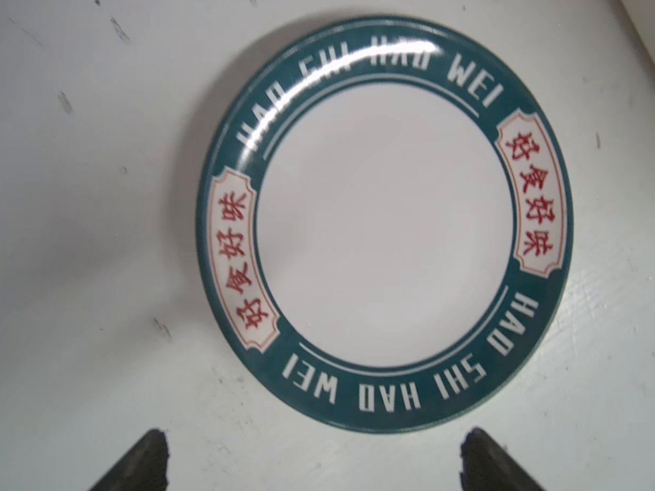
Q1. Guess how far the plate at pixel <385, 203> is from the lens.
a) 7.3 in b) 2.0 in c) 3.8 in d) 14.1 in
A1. a

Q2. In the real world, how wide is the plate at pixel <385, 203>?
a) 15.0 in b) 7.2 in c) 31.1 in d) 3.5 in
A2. b

